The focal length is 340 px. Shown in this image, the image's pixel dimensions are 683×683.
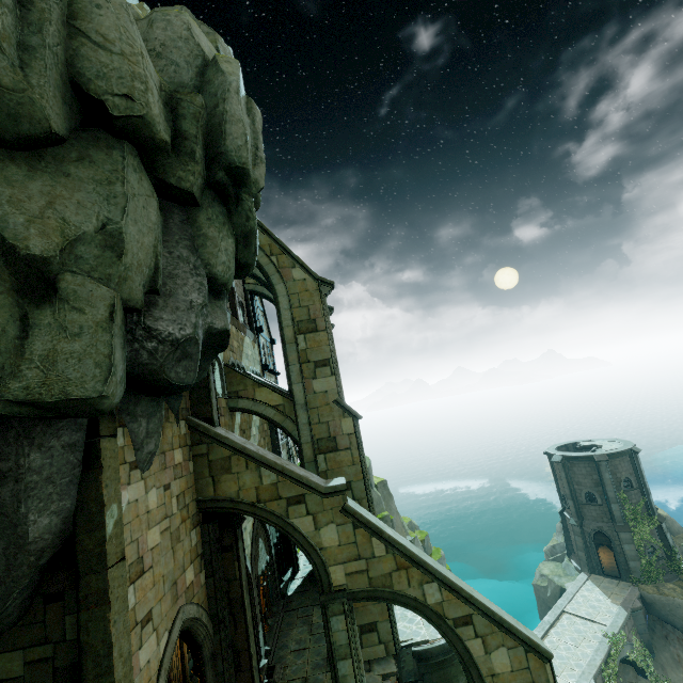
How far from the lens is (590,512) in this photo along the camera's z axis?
2950cm

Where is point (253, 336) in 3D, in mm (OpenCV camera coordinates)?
(-5962, -325, 23125)

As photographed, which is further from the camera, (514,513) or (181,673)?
(514,513)

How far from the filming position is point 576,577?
28.9 metres

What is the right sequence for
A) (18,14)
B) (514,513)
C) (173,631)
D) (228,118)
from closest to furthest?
(18,14)
(173,631)
(228,118)
(514,513)

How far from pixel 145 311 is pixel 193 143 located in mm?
4300

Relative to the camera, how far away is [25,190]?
230 inches

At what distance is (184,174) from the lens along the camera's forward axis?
8.29 metres

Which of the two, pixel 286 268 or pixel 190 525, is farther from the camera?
pixel 286 268

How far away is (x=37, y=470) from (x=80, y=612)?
276cm

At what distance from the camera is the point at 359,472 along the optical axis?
14.6 meters

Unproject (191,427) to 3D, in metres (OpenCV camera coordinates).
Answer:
(-4.69, 2.69, 10.68)

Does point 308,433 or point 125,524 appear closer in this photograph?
point 125,524

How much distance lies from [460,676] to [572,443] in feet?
93.0

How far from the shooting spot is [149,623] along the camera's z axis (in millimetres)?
7207

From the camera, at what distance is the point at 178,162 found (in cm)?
818

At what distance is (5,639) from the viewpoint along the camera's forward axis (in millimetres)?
6230

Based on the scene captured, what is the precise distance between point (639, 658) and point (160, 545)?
109ft

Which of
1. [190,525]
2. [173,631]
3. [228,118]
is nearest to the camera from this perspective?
[173,631]

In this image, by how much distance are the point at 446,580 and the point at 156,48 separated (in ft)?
56.1

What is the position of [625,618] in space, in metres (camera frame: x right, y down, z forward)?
(19.64, 19.12, 23.58)

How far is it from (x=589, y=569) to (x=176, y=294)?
38739 millimetres

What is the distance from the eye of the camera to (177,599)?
8414mm
